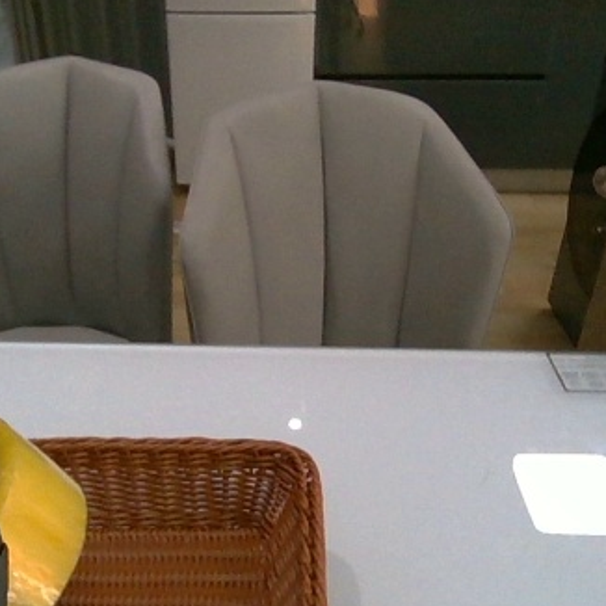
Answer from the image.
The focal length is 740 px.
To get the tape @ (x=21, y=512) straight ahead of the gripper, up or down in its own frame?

Shift down.

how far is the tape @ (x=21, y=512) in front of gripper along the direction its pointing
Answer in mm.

Approx. 183 millimeters.

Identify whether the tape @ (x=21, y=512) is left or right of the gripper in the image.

Pretty sure it's left.

